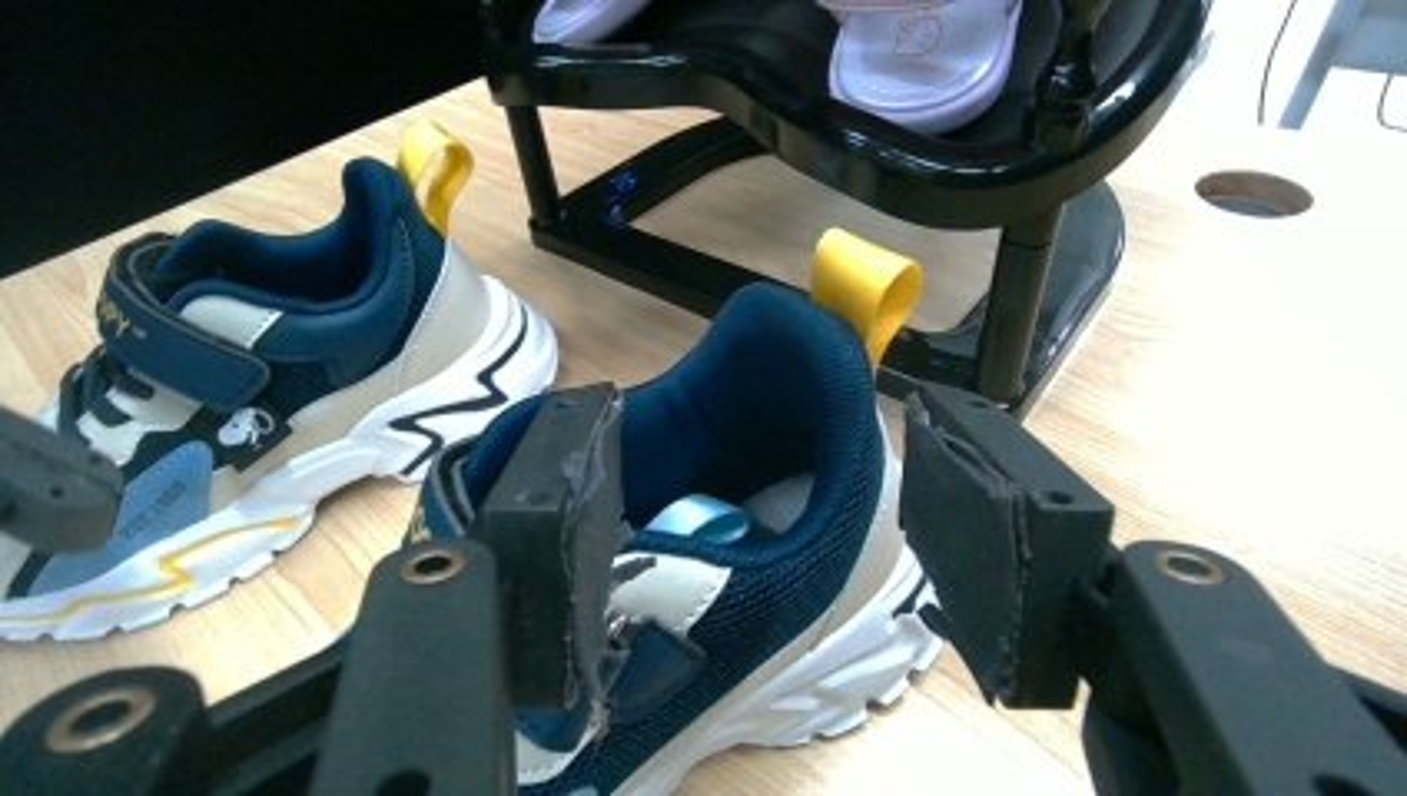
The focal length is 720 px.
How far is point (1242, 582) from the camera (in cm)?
6.3
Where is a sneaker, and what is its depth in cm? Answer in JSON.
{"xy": [320, 353], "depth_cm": 22.6}
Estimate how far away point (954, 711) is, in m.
0.192
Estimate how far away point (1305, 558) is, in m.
0.214
